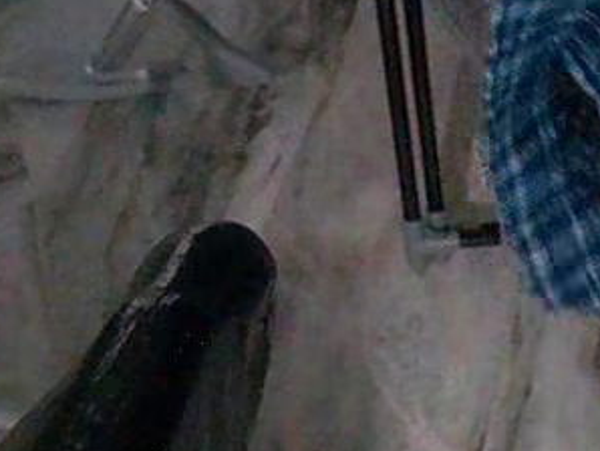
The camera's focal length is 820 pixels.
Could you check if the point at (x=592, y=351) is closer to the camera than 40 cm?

No

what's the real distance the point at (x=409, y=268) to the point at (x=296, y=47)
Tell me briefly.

Approximately 35 cm.

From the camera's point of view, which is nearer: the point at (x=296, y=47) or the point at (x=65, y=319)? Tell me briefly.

It looks like the point at (x=65, y=319) is nearer.

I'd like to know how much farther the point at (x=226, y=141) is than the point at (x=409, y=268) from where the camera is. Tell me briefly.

The point at (x=226, y=141) is farther by 14 cm.

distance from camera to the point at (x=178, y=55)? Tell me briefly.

Depth: 105 cm.

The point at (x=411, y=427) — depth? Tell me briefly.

Maybe 73 cm.

